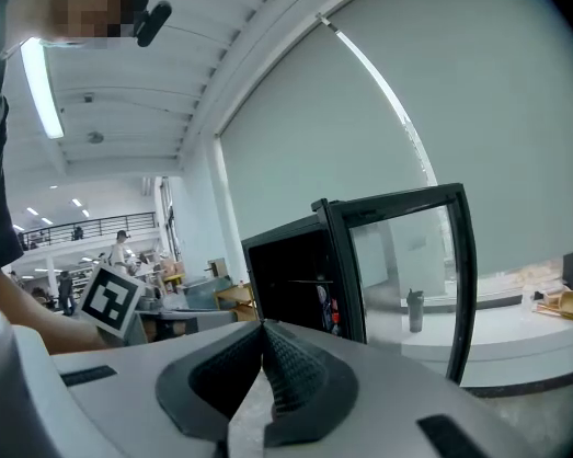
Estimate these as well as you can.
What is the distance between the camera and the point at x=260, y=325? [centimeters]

9.6cm

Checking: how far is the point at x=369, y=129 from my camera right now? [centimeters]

89.9cm

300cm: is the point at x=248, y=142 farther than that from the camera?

no

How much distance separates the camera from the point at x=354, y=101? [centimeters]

91.4cm

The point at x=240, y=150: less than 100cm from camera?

no

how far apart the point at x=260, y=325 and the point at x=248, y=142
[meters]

1.869m

